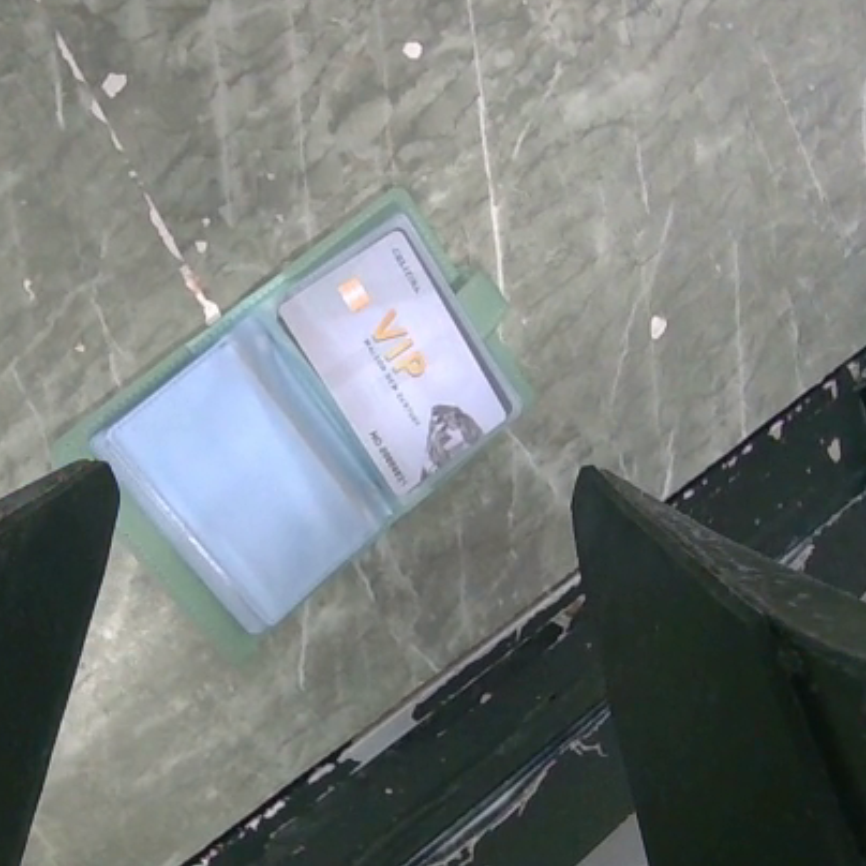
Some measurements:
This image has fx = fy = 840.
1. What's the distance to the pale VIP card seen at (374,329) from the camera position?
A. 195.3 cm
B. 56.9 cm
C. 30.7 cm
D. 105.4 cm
C.
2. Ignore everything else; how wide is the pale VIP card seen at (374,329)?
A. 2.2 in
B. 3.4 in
A.
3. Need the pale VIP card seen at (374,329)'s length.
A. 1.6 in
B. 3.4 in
B.
